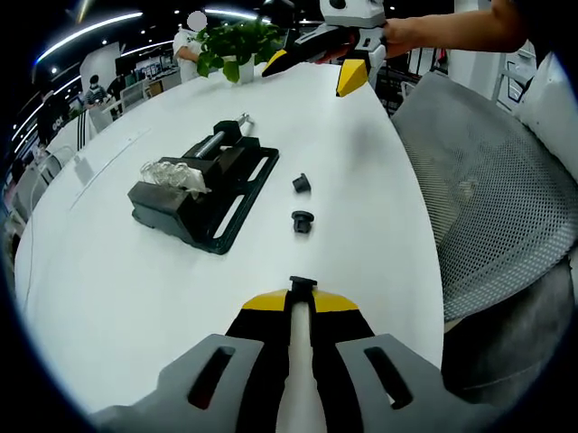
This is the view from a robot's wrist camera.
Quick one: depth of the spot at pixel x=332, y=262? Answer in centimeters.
14.1 cm.

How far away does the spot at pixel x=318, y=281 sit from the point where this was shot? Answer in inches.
5.1 in.

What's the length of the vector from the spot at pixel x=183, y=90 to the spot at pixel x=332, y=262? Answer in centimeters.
102.5 cm.

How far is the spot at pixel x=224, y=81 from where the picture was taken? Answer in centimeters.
70.4 cm.

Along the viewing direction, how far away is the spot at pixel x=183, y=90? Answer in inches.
27.1 in.

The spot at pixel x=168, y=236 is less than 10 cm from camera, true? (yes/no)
No.

